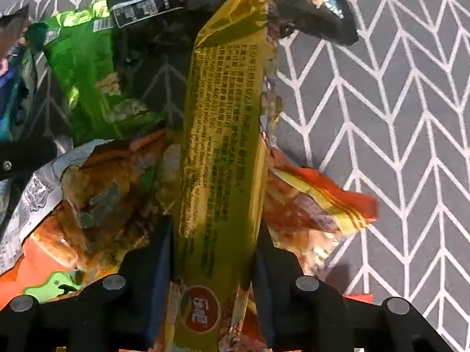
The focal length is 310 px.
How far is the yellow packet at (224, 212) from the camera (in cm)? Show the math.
True size ≈ 2.8 cm
Edge pixels: (178, 208), (260, 215)
Apparent size = √((260 - 178)² + (215 - 208)²) = 82 px
Depth = focal length · true size / apparent size = 310 · 2.8 / 82 = 10.6 cm
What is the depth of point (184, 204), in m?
0.104
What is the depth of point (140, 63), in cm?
21.1
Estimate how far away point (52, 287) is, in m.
0.141
